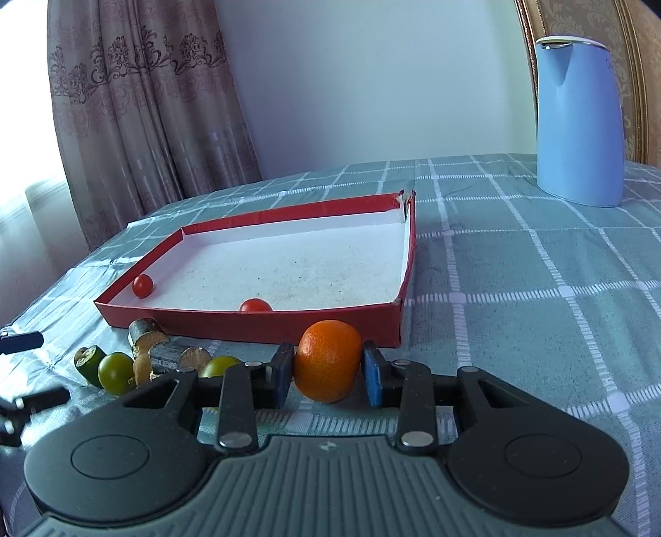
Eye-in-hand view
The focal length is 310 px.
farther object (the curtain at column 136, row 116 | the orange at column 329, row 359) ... the curtain
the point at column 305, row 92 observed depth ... 43.7 inches
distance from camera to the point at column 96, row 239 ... 32.6 inches
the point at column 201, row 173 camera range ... 44.3 inches
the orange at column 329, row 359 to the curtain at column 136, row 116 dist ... 45.2 inches
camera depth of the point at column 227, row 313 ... 8.1 inches
